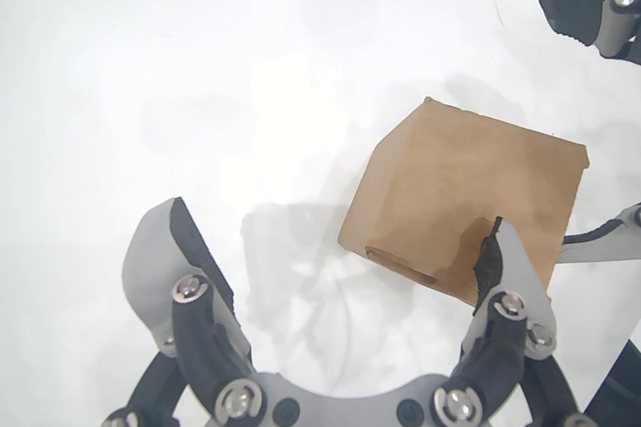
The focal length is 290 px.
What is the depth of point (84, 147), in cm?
17.7
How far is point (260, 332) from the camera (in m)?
0.191
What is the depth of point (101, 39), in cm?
18.4
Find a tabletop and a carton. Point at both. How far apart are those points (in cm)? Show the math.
Tabletop: pixel (163, 35), depth ≈ 19.2 cm
Carton: pixel (476, 174), depth ≈ 12.8 cm
Gap across the image ≈ 21.3 cm
Depth gap = 19.2 - 12.8 = 6.4 cm
Total distance = sqrt(gap across the image^2 + depth gap^2) = sqrt(21.3^2 + 6.4^2) = 22.2 cm
